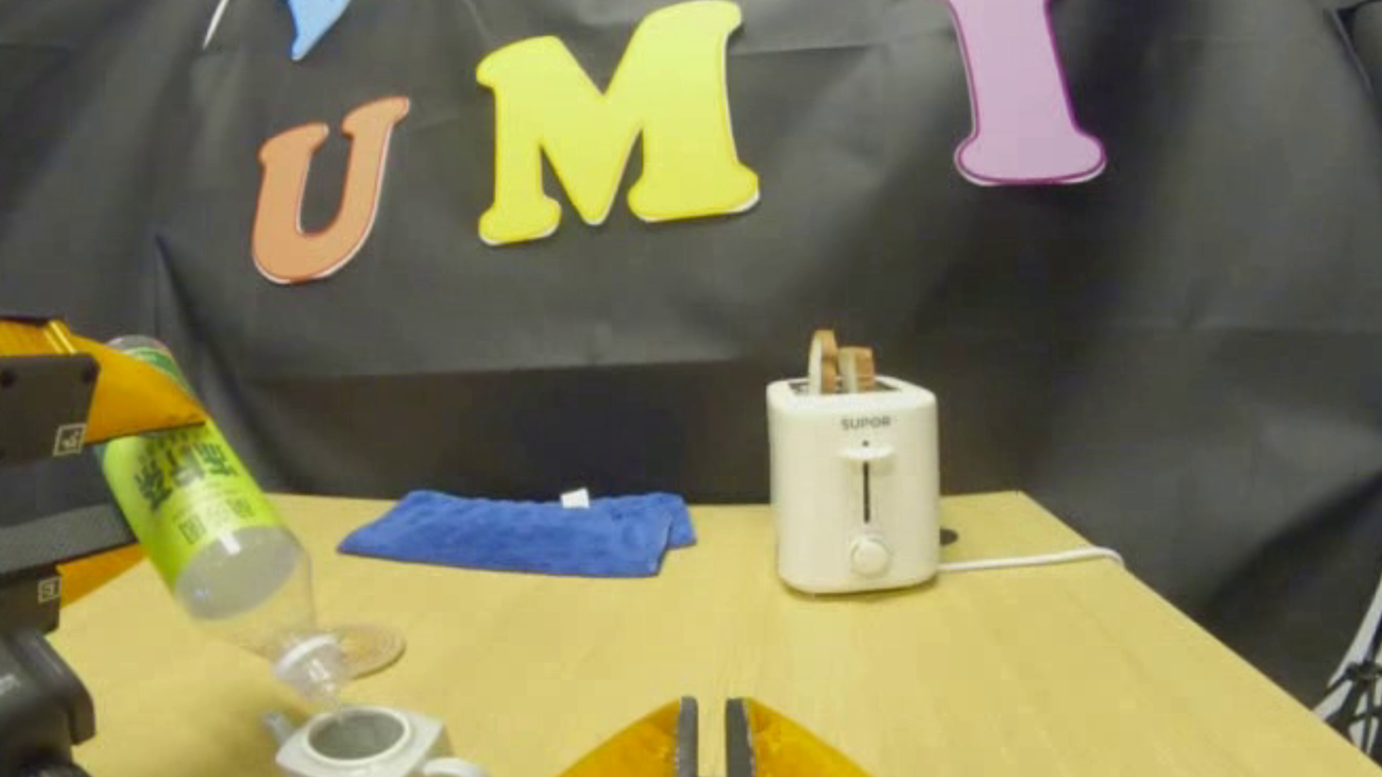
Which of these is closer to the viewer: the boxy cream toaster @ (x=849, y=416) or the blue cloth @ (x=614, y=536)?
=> That would be the boxy cream toaster.
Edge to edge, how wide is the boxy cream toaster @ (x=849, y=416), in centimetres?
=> Around 12.3 cm across.
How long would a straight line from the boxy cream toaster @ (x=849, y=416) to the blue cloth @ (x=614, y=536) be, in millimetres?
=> Around 299 mm, point to point.
